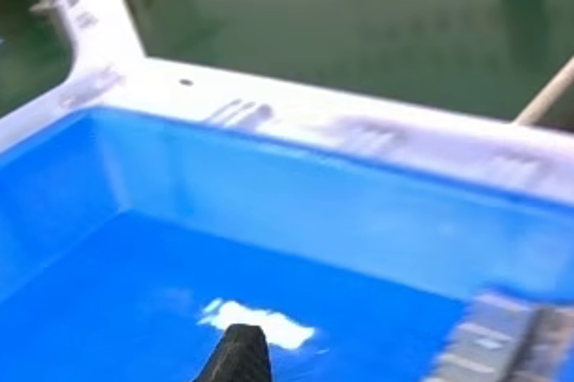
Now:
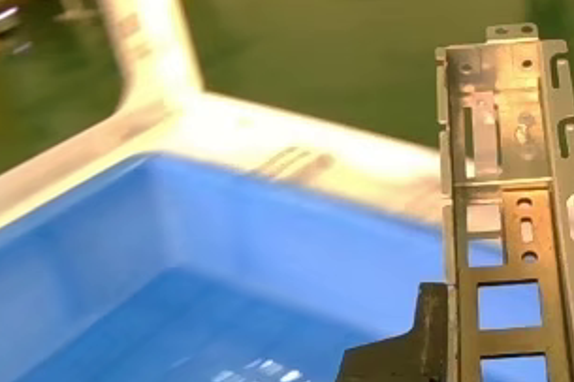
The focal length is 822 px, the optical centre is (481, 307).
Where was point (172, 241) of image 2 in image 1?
[121, 188]
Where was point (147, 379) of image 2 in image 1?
[98, 309]
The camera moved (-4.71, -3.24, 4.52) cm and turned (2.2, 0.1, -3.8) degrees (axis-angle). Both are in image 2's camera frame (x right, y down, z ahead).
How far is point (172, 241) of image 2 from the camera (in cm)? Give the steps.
Same point in image 1: (121, 188)
Lens distortion: small
Without the rotation = (121, 188) rotated by (-2.2, -0.1, 3.8) degrees = (129, 196)
Shift in y = 196 − 241 = -45 px
Pixels from centre = 196 − 307 = -111 px
Depth = (focal length × move down − pixels from centre × move ahead) / shift = (822 × (-3.24) − (-111) × 4.52) / (-45) = (-2663.28 − (-501.72)) / (-45) = -2161.56 / (-45) = 48.0 cm
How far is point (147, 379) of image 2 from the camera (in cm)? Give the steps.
Same point in image 1: (98, 309)
Lens distortion: small
Without the rotation = (98, 309) rotated by (-2.2, -0.1, 3.8) degrees = (96, 315)
Shift in y = 315 − 379 = -64 px
Pixels from centre = 315 − 307 = 8 px
Depth = (focal length × move down − pixels from centre × move ahead) / shift = (822 × (-3.24) − 8 × 4.52) / (-64) = (-2663.28 − 36.16) / (-64) = -2699.44 / (-64) = 42.2 cm
